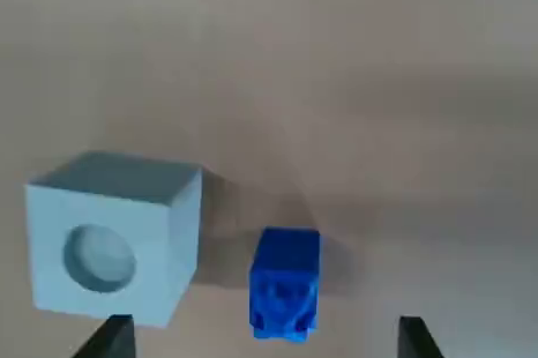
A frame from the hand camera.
How wide should I open the fingers to get around the block at (112, 217)?
a) 53 mm
b) 116 mm
b
I'd like the distance from the camera to the round hollow at (99, 258).
a) 140 mm
b) 297 mm
c) 631 mm
b
Could a parallel gripper set to 30 mm close around the round hollow at (99, 258)?
a) Yes
b) No
b
